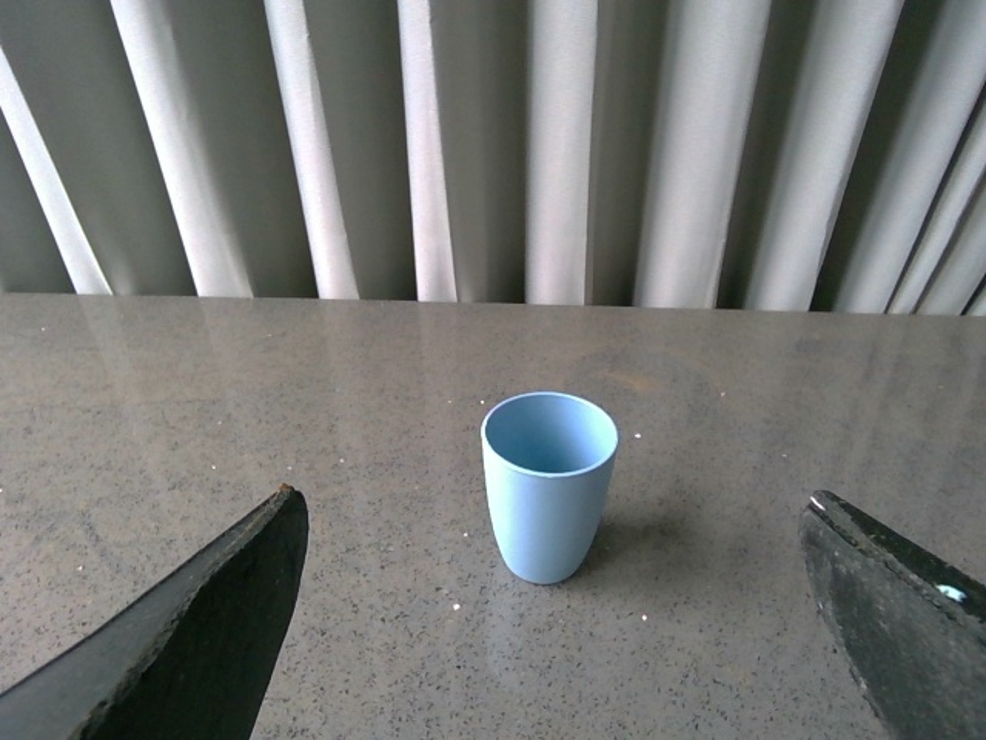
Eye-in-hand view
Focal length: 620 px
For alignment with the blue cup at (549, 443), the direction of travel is right.
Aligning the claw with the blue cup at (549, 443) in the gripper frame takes 1.1 in right and 6.4 in down.
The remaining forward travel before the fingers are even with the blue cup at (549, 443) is 9.6 in.
